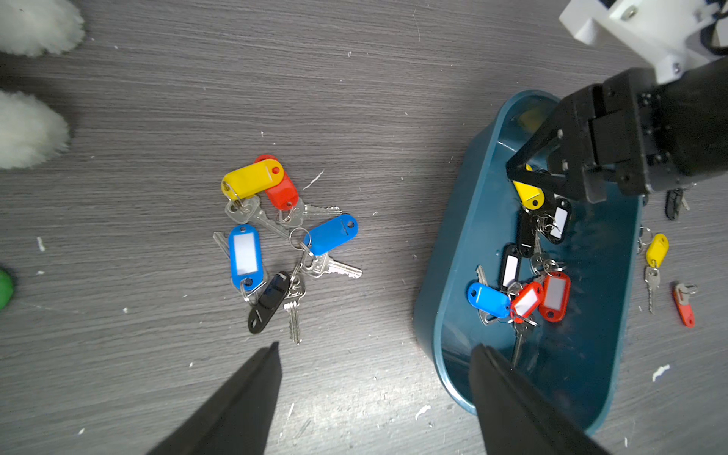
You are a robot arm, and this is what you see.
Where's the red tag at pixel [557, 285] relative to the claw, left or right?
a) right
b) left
a)
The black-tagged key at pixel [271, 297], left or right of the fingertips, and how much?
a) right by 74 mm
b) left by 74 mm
b)
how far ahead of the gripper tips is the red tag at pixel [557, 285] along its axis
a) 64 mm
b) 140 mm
b)
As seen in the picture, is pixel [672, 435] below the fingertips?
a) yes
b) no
a)
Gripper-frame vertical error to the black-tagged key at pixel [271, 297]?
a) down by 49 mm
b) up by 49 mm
a)
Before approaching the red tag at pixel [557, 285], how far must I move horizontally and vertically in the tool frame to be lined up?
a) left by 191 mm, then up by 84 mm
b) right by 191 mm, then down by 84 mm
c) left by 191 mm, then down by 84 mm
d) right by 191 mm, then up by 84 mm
b)
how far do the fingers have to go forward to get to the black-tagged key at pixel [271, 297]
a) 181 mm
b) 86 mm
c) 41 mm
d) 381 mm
b)
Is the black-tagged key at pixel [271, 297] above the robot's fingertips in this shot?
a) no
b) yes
b)
